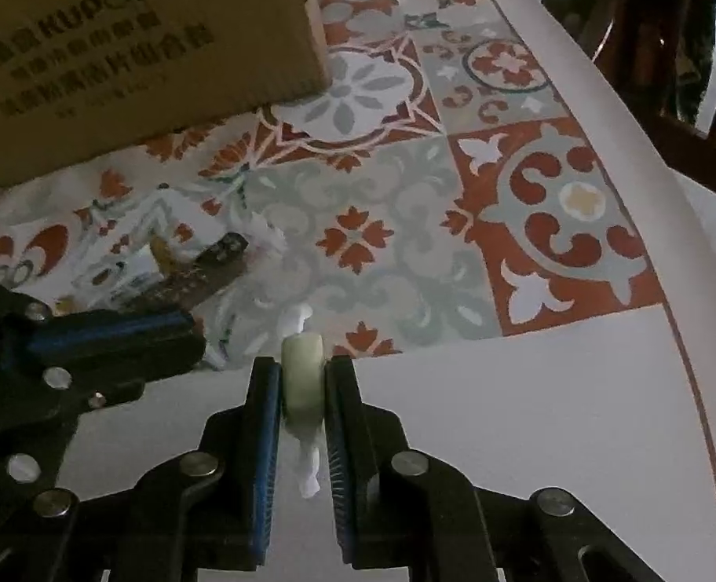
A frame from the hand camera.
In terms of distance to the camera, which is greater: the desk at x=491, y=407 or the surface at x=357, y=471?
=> desk at x=491, y=407
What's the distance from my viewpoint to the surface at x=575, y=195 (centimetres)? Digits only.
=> 17.6
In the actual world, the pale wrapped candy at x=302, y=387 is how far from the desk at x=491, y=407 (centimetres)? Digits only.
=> 6.1
